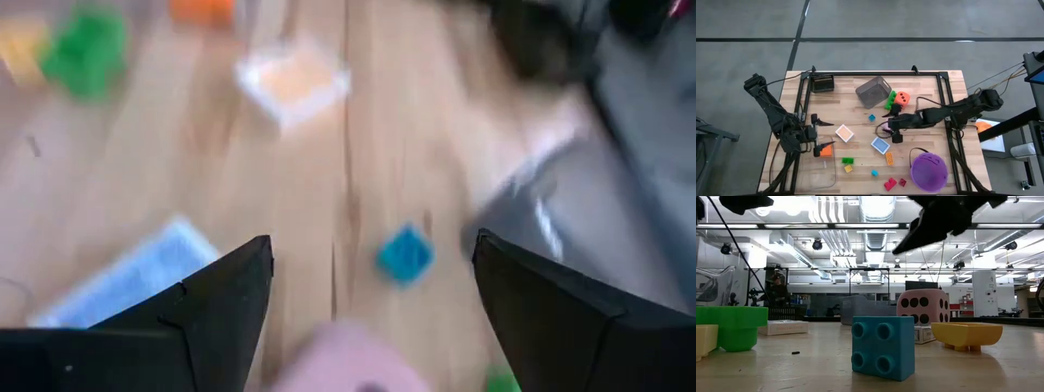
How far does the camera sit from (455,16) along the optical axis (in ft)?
1.598

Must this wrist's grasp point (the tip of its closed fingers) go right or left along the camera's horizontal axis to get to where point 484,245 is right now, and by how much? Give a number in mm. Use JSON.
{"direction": "right", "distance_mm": 28}

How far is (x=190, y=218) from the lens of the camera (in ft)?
0.812

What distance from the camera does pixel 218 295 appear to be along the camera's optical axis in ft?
0.230

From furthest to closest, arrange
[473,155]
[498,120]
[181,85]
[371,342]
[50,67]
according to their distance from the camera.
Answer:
[498,120] > [473,155] > [181,85] > [50,67] > [371,342]

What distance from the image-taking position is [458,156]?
355 millimetres

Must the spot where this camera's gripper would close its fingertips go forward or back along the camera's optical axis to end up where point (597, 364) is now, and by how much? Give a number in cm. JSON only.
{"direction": "back", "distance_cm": 4.9}

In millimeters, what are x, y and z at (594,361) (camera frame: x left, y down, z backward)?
(-43, 29, -61)

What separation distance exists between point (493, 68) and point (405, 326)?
0.356 m

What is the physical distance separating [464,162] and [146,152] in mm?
283

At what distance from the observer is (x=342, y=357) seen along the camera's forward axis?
0.517 ft

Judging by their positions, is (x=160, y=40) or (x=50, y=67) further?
(x=160, y=40)

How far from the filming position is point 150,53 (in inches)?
12.12

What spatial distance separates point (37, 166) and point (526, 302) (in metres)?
0.295

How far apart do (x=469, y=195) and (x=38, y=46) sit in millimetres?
363

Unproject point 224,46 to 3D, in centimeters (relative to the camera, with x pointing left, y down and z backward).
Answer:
(11.6, -14.0, -33.6)

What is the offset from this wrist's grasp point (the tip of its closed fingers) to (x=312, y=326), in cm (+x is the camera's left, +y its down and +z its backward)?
(3.3, 7.1, -12.8)

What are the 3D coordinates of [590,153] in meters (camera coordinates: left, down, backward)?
(-0.208, -0.034, -0.298)

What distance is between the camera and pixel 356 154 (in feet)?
1.045

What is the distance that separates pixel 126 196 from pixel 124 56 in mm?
136

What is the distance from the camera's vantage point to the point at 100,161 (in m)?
0.248

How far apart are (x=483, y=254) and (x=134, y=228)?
0.736ft

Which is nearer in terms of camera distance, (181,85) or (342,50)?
(181,85)

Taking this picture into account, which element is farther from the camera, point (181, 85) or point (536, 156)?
point (536, 156)

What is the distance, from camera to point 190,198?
25.5 centimetres

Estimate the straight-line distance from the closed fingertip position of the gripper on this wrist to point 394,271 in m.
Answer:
0.157

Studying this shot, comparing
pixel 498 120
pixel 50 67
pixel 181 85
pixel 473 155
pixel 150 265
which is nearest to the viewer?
pixel 150 265
